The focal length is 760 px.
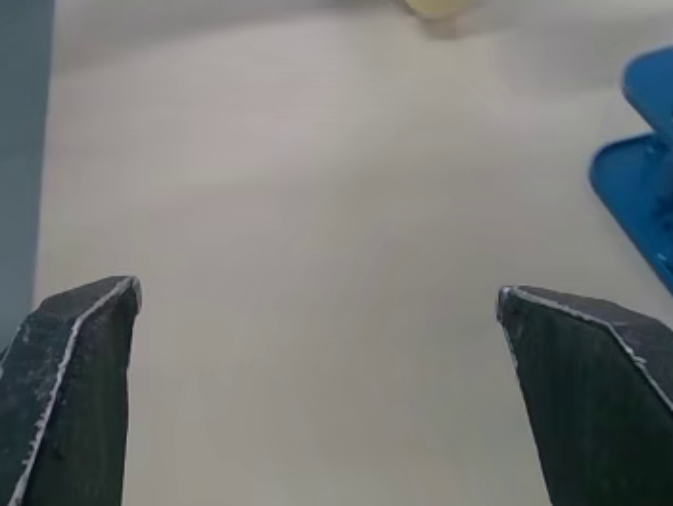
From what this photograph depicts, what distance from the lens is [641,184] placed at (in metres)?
0.258

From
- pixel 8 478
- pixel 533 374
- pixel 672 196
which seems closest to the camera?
pixel 8 478

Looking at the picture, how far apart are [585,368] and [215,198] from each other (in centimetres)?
19.6

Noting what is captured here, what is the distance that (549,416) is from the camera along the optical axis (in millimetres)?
92

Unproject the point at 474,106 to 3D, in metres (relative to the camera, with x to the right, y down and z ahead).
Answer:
(0.052, -0.056, 0.290)

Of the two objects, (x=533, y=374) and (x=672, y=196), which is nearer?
(x=533, y=374)

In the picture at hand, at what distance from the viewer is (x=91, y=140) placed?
0.930ft

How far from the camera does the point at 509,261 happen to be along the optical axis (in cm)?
24.5

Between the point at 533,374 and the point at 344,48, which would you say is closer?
the point at 533,374

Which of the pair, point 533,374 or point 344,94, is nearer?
point 533,374

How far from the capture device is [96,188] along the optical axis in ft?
0.879

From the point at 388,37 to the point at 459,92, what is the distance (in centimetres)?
4.4

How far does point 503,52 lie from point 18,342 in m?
0.273

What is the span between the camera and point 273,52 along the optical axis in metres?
0.314

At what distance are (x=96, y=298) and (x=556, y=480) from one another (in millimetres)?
57

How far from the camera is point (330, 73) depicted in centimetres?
30.4

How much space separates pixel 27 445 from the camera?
61 mm

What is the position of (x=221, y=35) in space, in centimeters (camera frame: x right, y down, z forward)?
(-5.0, -9.5, 32.3)

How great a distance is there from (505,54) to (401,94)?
0.048 meters

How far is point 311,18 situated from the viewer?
1.077ft

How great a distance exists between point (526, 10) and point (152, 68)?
0.161m

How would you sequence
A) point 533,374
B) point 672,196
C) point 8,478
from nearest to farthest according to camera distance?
point 8,478
point 533,374
point 672,196

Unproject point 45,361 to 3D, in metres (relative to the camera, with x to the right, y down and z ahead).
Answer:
(-0.027, 0.010, 0.069)
